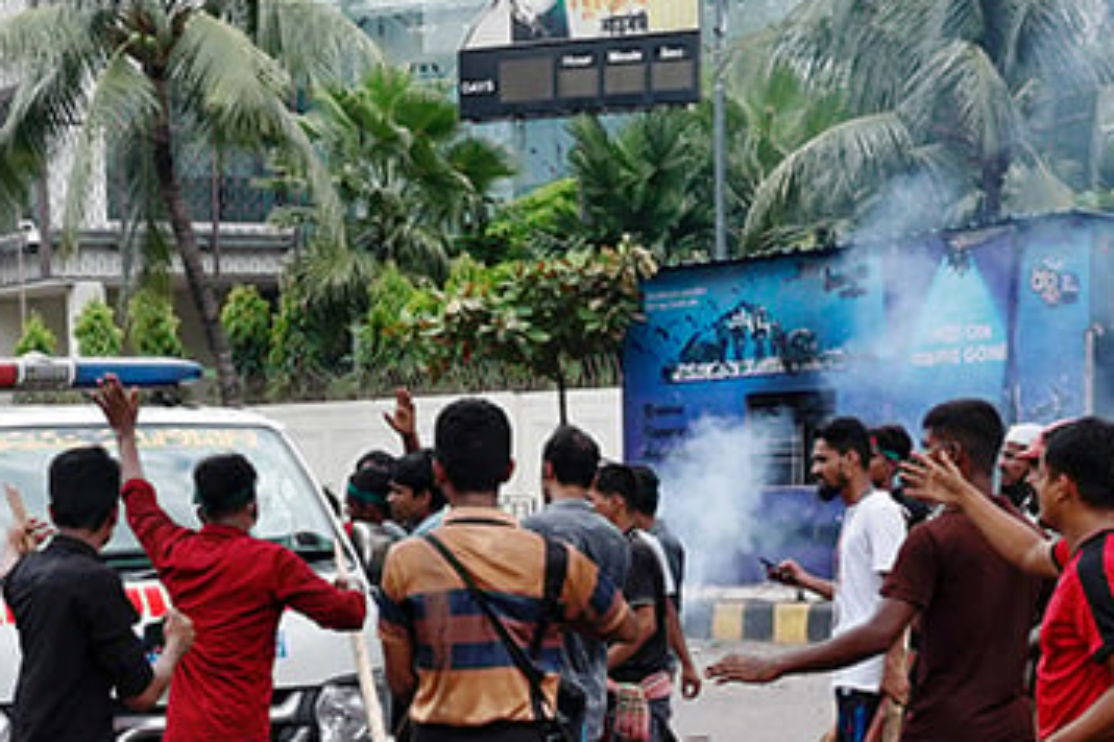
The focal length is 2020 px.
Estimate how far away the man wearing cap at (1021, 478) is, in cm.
747.5
